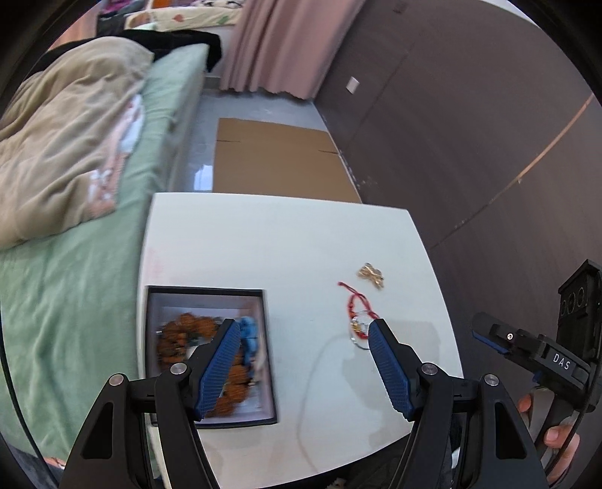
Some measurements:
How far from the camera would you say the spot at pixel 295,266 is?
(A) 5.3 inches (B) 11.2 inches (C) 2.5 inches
(B) 11.2 inches
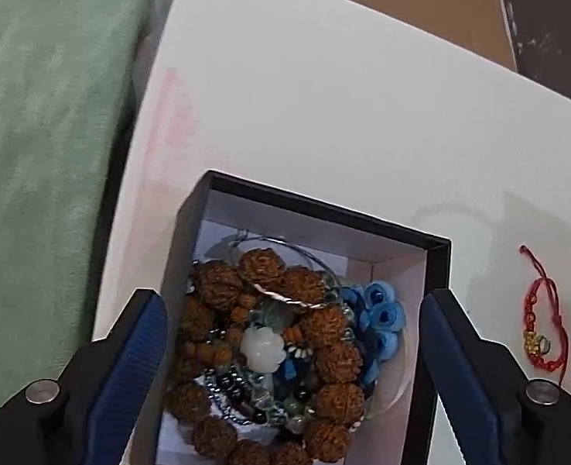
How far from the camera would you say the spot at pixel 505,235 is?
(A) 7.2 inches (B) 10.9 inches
(B) 10.9 inches
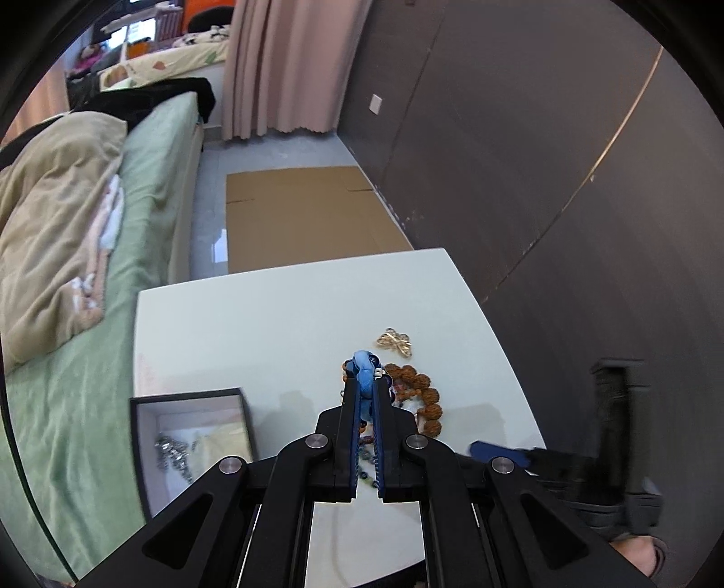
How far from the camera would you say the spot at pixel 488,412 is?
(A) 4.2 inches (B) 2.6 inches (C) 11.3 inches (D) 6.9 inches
(C) 11.3 inches
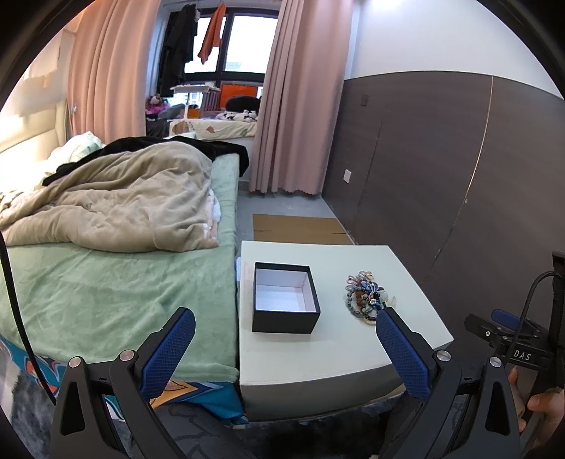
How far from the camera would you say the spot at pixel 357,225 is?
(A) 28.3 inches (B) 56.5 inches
(B) 56.5 inches
